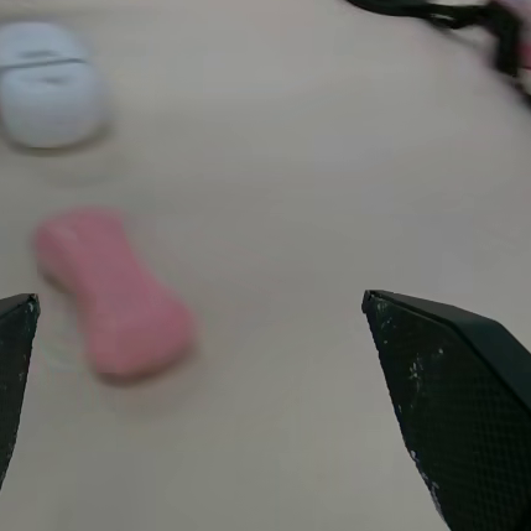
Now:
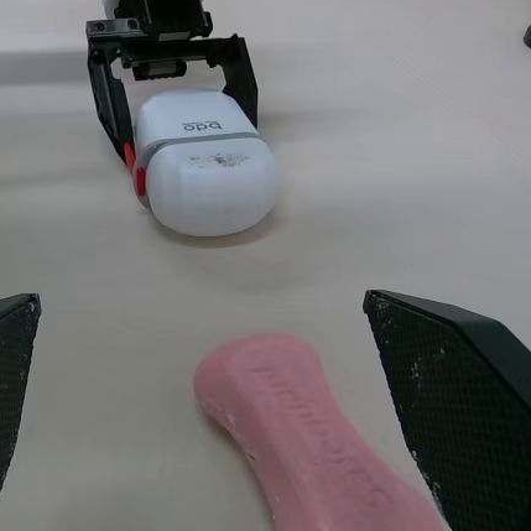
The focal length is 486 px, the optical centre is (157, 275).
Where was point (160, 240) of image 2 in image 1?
[9, 152]
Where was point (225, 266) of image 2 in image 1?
[62, 168]
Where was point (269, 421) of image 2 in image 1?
[77, 260]
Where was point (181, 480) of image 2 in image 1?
hidden
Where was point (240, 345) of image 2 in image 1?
[61, 215]
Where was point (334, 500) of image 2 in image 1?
[117, 301]
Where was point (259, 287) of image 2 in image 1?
[87, 182]
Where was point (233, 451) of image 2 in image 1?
[60, 291]
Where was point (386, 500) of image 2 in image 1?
[153, 298]
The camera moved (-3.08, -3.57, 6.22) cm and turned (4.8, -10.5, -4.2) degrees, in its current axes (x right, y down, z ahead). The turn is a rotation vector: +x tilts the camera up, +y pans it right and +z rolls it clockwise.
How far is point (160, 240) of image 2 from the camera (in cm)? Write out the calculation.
Same point in image 1: (9, 152)
Lens distortion: small
With the camera's turn undone = (9, 152) rotated by (-4.8, 10.5, 4.2) degrees = (111, 191)
Parallax in x = 111 - 160 = -49 px
Pixels from centre = 111 - 157 = -46 px
Depth = (focal length * move right - pixels from centre * move ahead) / parallax = (486 * (-3.08) - (-46) * 6.22) / (-49) = (-1496.88 - (-286.12)) / (-49) = -1210.76 / (-49) = 24.7 cm
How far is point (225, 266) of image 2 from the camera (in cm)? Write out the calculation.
Same point in image 1: (62, 168)
Lens distortion: small
With the camera's turn undone = (62, 168) rotated by (-4.8, 10.5, 4.2) degrees = (159, 208)
Parallax in x = 159 - 225 = -66 px
Pixels from centre = 159 - 157 = 2 px
Depth = (focal length * move right - pixels from centre * move ahead) / parallax = (486 * (-3.08) - 2 * 6.22) / (-66) = (-1496.88 - 12.44) / (-66) = -1509.32 / (-66) = 22.9 cm
